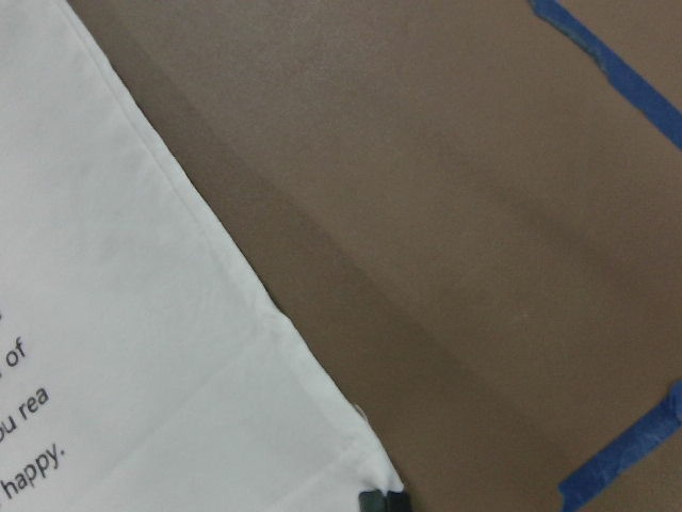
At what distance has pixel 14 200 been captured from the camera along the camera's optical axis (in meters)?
0.227

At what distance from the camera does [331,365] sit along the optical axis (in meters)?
0.193

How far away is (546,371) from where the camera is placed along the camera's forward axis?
17.9 cm

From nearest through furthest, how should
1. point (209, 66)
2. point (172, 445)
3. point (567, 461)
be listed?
point (567, 461) < point (172, 445) < point (209, 66)

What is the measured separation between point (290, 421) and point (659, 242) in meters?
0.152

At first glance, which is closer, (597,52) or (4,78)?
(597,52)

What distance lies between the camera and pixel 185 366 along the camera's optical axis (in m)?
0.201

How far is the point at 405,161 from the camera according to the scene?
0.199 m

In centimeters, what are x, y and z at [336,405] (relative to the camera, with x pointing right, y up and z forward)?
(-0.2, -5.7, 18.7)

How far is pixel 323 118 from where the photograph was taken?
8.18 inches

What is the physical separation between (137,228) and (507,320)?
15.7 cm

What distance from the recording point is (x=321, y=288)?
19.8cm

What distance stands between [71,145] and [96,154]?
0.55 inches

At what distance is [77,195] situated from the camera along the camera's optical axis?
0.727ft

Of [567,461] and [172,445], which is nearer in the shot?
[567,461]

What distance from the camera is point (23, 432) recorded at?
0.210 metres

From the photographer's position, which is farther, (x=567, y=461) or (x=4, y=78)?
(x=4, y=78)

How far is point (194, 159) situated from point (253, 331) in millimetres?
80

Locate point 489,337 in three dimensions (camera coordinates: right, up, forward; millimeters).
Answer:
(55, -31, 184)

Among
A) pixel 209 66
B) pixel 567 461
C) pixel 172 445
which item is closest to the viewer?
pixel 567 461

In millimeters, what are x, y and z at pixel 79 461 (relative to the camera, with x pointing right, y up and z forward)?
(-109, -86, 204)

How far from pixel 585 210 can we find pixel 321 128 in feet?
0.357

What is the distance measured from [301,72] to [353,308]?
10.4 centimetres
